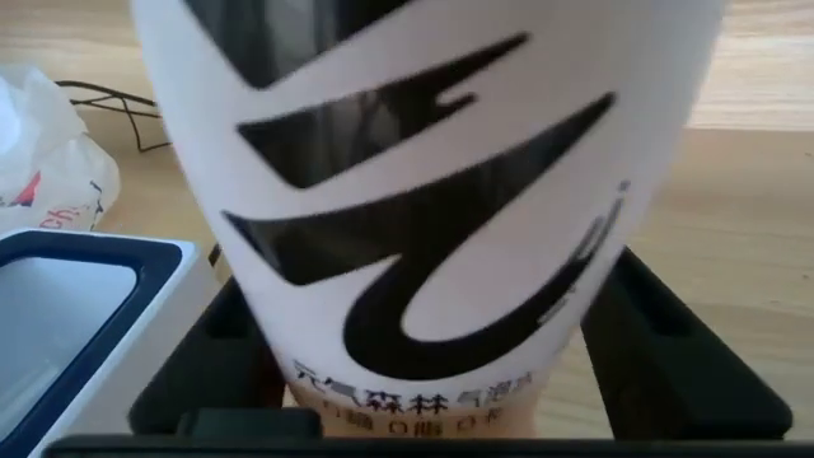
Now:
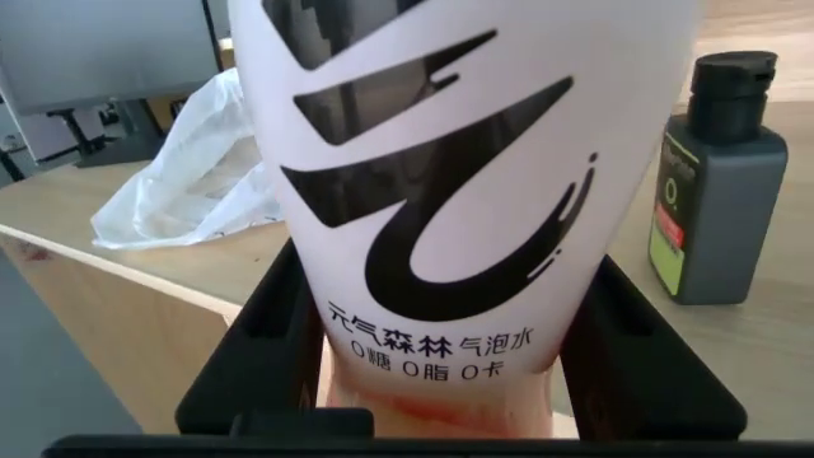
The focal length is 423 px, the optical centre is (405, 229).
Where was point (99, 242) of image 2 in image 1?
out of view
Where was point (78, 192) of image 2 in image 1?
out of view
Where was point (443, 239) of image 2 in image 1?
moved
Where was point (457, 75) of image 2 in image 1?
moved
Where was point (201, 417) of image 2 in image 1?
on the gripper
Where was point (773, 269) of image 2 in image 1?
out of view
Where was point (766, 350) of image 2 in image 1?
out of view
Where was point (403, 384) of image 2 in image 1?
out of view
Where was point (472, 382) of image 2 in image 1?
moved
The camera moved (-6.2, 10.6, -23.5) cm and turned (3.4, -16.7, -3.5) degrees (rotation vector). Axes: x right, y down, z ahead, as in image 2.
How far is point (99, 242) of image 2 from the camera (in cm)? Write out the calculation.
Match in image 1: out of view, so can't triangulate
Depth by eye ~ 46.5 cm
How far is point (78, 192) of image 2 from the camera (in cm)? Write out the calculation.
Match in image 1: out of view, so can't triangulate
Depth by eye ~ 77.4 cm
